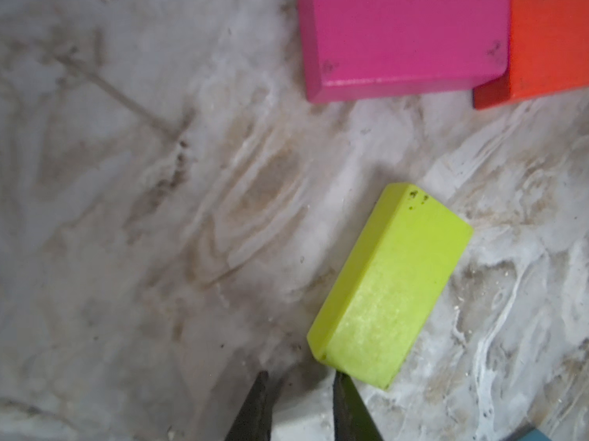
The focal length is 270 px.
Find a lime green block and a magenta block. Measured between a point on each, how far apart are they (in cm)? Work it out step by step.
Lime green block: at (396, 272), depth: about 8.4 cm
Magenta block: at (388, 42), depth: about 7.1 cm
Gap in the image plane: about 6.0 cm
Depth gap = 8.4 - 7.1 = 1.3 cm
Straight-line distance = sqrt(gap in the image plane^2 + depth gap^2) = sqrt(6.0^2 + 1.3^2) = 6.1 cm
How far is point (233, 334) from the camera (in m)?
0.09
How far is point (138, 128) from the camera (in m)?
0.07
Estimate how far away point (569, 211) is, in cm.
11.5
